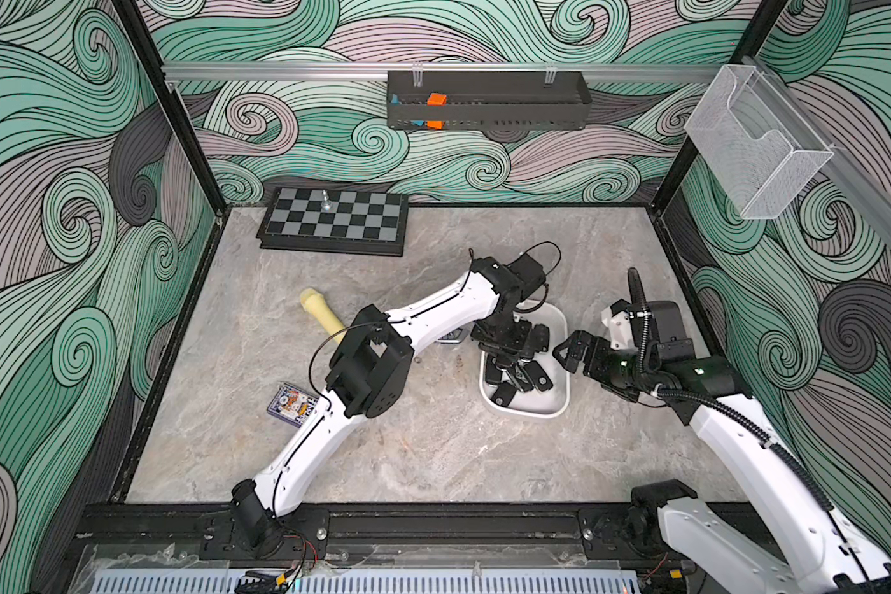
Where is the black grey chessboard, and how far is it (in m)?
(298, 218), 1.155 m
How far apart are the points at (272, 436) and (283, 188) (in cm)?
63.3
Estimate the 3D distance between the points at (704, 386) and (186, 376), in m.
0.897
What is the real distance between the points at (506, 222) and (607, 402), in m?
0.495
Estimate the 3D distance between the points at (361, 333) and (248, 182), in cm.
78.7
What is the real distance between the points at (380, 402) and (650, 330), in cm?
37.1
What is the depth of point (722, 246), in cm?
103.7
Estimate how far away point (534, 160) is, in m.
1.178
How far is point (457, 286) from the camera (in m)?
0.677
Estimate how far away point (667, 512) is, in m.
0.624
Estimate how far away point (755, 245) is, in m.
0.933
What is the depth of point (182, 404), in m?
0.899
